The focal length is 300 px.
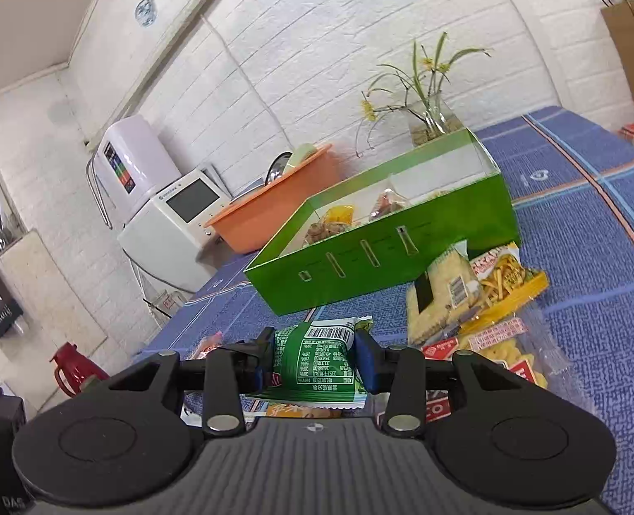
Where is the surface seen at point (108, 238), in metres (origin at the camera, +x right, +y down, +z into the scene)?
(-0.833, -0.077, 1.026)

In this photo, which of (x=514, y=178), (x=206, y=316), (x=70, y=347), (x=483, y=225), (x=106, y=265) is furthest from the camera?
(x=106, y=265)

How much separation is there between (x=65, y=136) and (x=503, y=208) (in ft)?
4.85

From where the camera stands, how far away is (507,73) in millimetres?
458

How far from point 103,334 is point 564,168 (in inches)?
52.13

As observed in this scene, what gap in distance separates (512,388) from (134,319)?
1.25 meters

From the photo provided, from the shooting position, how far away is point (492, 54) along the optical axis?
1.473 ft

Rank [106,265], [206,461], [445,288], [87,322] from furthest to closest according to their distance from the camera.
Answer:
[106,265]
[87,322]
[445,288]
[206,461]

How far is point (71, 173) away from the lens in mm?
930

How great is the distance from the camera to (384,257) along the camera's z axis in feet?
0.86

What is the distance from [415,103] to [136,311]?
1161 mm

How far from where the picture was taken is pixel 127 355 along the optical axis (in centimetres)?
97.1

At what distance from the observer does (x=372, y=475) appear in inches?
1.68

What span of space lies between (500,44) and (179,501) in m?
0.73

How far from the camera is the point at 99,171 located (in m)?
0.84

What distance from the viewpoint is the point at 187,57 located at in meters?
0.71

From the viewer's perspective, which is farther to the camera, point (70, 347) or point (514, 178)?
point (70, 347)

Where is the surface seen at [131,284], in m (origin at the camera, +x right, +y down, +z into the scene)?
(-0.734, 0.107, 1.063)

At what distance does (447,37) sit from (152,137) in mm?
865

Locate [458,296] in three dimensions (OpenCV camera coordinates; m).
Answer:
(0.086, 0.024, 0.173)

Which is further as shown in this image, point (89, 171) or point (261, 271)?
point (89, 171)

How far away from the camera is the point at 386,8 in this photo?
1.572 feet

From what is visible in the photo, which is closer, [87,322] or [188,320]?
[188,320]
